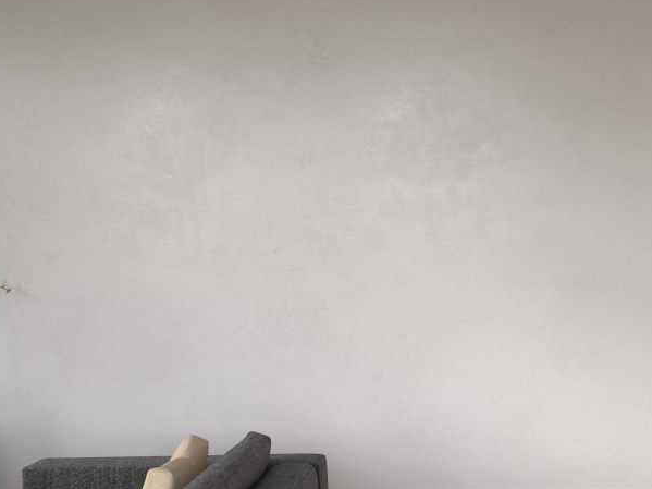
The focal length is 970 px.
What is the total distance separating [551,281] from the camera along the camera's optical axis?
4.76 metres

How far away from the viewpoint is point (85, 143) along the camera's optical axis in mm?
5119

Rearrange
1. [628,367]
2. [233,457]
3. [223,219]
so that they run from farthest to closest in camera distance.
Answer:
[223,219]
[628,367]
[233,457]

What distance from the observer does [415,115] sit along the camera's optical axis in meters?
4.86

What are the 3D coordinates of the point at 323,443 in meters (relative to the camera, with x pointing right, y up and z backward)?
(-0.01, -1.02, -4.93)

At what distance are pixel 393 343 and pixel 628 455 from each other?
1.29m

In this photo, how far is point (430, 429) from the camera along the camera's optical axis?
191 inches

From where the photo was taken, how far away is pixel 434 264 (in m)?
4.85

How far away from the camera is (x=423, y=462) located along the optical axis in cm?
485

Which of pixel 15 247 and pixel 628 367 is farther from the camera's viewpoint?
pixel 15 247

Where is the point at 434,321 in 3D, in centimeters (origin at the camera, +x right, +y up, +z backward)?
(55, -39, -484)

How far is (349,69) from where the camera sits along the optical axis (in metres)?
4.91

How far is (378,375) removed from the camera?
4.89 metres

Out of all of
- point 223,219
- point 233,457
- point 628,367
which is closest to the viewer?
point 233,457

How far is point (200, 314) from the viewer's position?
5024 millimetres

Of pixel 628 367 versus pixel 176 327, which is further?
pixel 176 327

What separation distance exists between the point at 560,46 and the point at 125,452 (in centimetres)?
304

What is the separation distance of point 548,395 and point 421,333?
70 cm

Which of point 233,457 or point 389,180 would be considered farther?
point 389,180

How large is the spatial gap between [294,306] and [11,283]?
4.98ft

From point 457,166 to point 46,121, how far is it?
217 centimetres

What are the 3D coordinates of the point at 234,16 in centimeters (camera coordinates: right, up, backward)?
(-47, 117, -500)

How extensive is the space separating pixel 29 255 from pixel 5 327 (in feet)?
1.32
